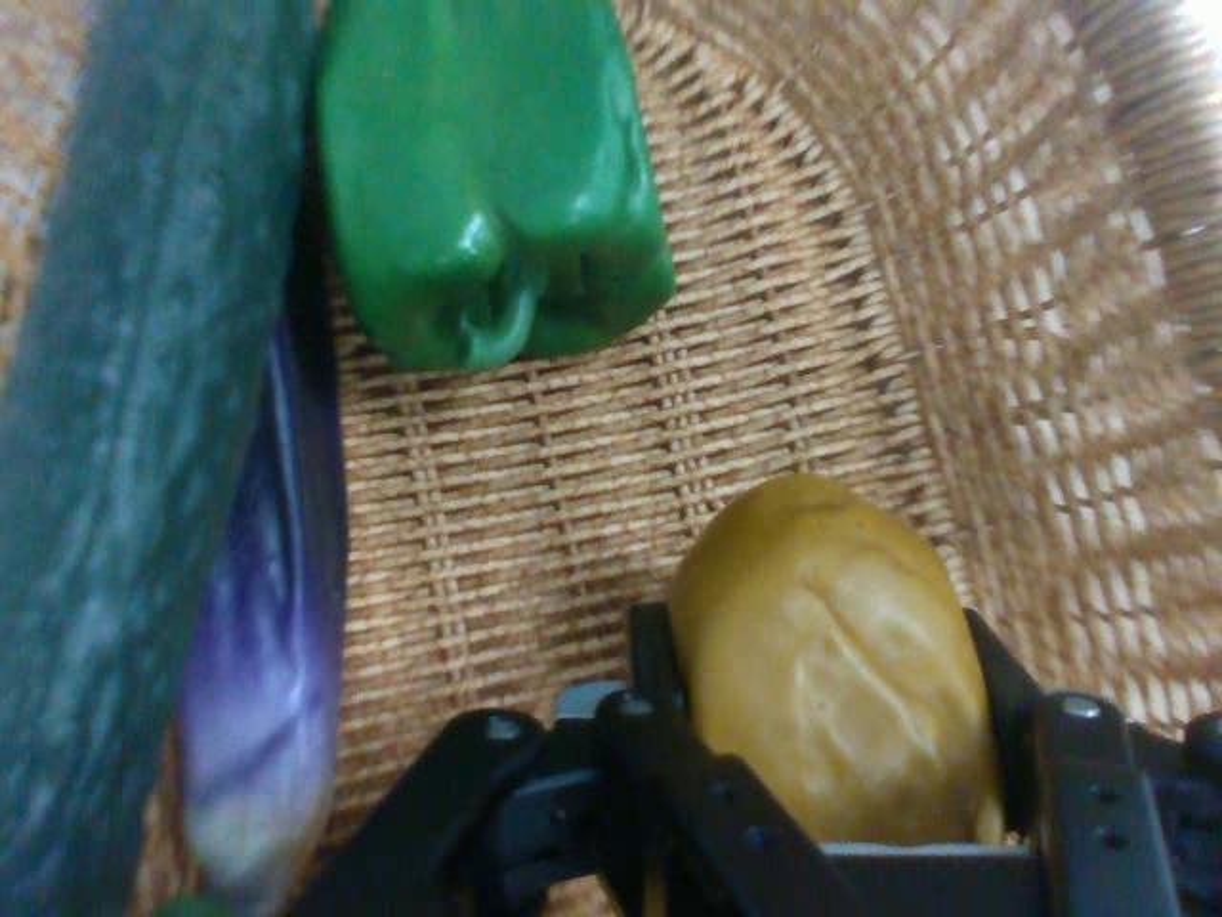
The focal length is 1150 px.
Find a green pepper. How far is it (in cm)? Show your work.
Position in the image: (485, 172)
Edges: (325, 198), (645, 147)
Apparent size = √((645 − 325)² + (198 − 147)²) = 324 px
Actual size ≈ 5.8 cm
Distance from the camera = focal length × actual size / apparent size = 1150 × 5.8 / 324 = 20.6 cm
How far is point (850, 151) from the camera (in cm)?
27.1
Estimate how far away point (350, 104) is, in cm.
20.9
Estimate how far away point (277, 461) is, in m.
0.222
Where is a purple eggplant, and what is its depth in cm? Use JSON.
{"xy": [270, 690], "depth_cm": 21.5}
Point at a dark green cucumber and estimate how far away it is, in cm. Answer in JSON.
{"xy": [134, 421], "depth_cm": 17.9}
